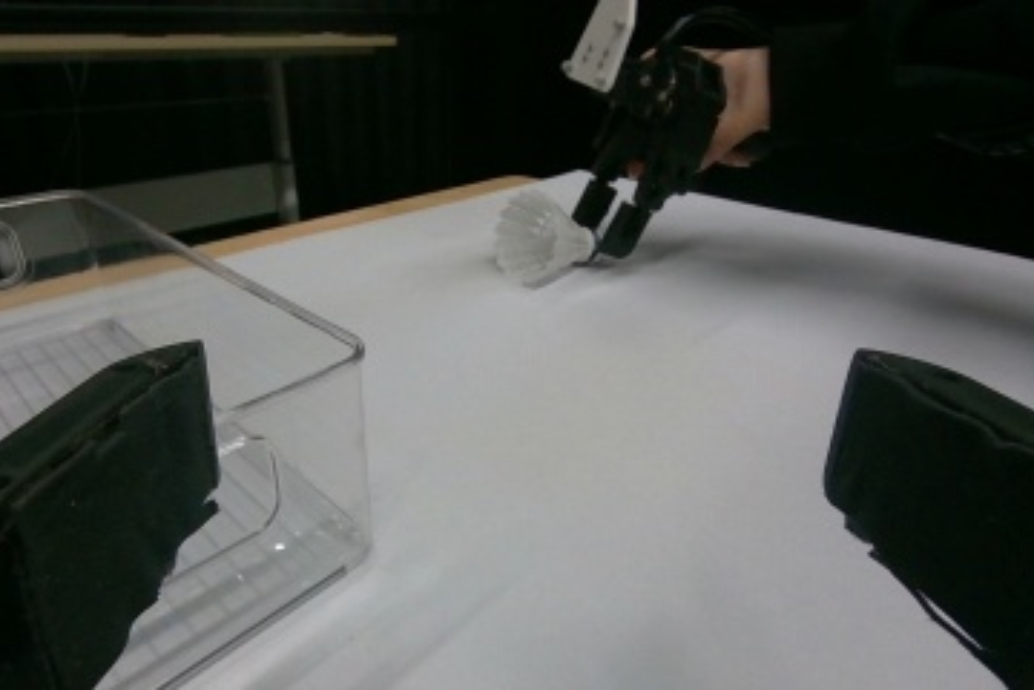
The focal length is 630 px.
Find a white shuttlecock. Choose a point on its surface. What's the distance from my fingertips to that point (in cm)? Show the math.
Where the fingertips would meet: at (515, 387), depth ≈ 11.4 cm
White shuttlecock: at (544, 242), depth ≈ 44.0 cm
Ahead = object depth - fingertip depth = 44.0 - 11.4 = 32.6 cm
Right of the fingertips ≈ 4.8 cm
Down from the fingertips ≈ -8.0 cm
Total distance = √(ahead² + right² + down²) = √(32.6² + 4.8² + (-8.0)²) = 33.9 cm
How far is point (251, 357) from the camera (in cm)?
23.5
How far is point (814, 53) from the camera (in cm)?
39.5
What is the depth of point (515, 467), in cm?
25.5
